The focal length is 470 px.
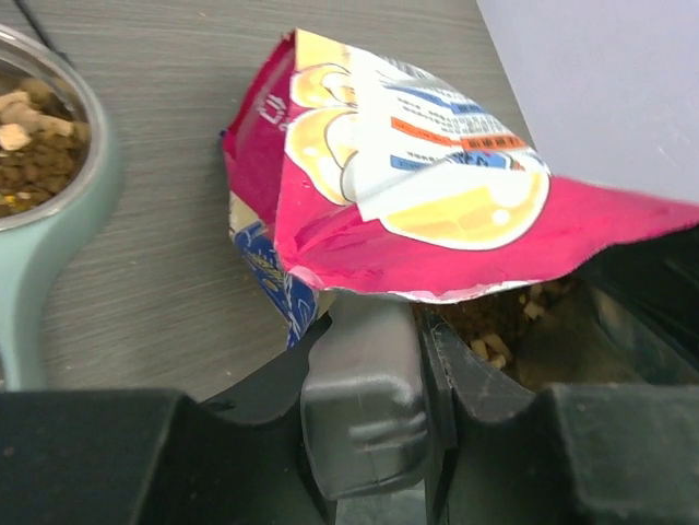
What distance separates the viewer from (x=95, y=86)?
36.5cm

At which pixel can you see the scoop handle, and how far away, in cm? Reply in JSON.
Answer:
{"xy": [364, 405], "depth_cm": 8.2}

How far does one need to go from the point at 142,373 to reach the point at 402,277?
0.265 m

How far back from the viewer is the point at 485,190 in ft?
0.480

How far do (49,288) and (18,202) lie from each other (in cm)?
5.4

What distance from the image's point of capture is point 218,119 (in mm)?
410

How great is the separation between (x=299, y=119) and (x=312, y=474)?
0.467 feet

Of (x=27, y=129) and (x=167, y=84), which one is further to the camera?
(x=167, y=84)

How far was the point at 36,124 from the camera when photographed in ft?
0.965

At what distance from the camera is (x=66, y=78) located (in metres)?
0.306

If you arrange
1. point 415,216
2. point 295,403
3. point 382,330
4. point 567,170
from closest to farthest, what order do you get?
point 295,403 → point 382,330 → point 415,216 → point 567,170

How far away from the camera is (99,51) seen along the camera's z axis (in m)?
0.375

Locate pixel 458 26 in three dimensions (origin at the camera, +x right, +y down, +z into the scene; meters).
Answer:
(0.151, -0.325, 0.638)

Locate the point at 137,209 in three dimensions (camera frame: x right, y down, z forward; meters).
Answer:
(-0.153, -0.038, 0.355)

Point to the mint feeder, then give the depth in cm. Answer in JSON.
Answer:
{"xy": [2, 284], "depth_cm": 25.7}

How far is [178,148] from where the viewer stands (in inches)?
15.14

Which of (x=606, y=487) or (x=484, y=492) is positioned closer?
(x=606, y=487)

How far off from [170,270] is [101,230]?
0.172 feet

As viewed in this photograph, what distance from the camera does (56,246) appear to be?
29.2cm
